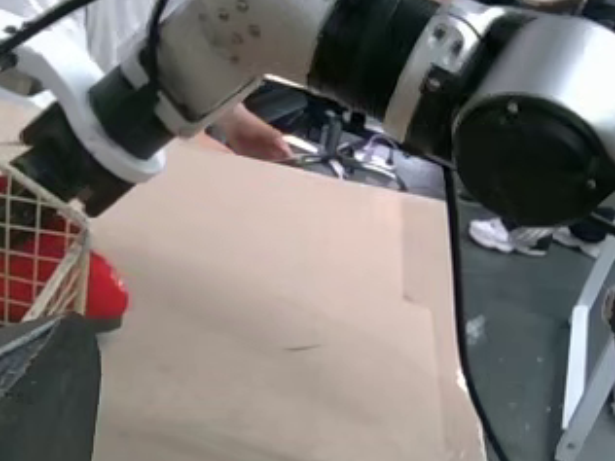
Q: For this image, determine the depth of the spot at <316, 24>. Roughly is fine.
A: Roughly 0.31 m.
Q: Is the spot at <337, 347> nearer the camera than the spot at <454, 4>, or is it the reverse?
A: The spot at <454, 4>, it seems.
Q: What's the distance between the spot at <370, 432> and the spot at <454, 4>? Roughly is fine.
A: Around 0.21 m.
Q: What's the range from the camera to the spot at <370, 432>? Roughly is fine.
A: 0.39 m, roughly.
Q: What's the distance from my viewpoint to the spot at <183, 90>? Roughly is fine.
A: The spot at <183, 90> sits about 0.36 m away.
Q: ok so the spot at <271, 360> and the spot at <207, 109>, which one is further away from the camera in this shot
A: That would be the spot at <271, 360>.
